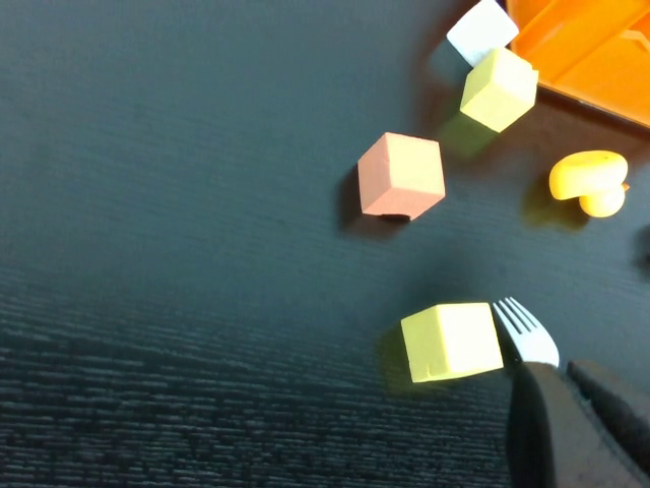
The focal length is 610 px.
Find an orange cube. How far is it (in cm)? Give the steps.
Position in the image: (400, 170)
Edges: (359, 171), (443, 180)
Apparent size = √((443 - 359)² + (180 - 171)²) = 84 px
Actual size ≈ 5.1 cm
Depth = focal length · actual size / apparent size = 610 · 5.1 / 84 = 37.0 cm
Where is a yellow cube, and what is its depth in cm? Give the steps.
Position in the image: (450, 340)
Edges: (407, 349), (494, 332)
Apparent size = √((494 - 407)² + (349 - 332)²) = 89 px
Actual size ≈ 4.9 cm
Depth = focal length · actual size / apparent size = 610 · 4.9 / 89 = 33.6 cm
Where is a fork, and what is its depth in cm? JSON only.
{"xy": [535, 346], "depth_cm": 37.6}
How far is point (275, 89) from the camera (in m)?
0.380
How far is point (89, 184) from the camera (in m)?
0.311
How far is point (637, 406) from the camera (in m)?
0.093
